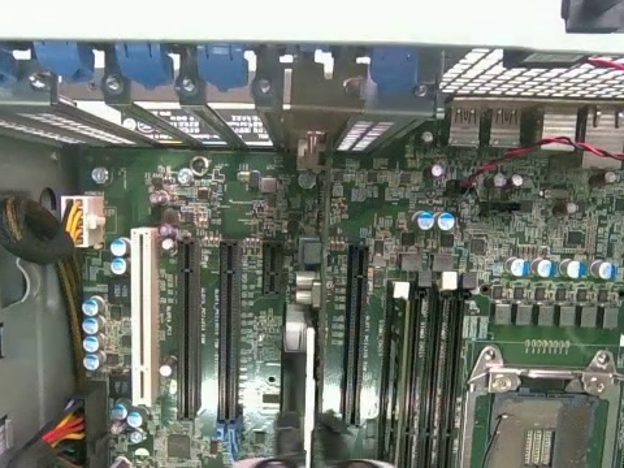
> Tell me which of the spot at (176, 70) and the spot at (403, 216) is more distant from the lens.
the spot at (403, 216)
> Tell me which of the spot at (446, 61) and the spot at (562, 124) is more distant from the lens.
the spot at (562, 124)
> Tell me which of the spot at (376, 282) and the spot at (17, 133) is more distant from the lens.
the spot at (376, 282)
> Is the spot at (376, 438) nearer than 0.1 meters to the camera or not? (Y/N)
N
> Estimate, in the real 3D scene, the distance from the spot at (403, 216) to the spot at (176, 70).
0.145 meters
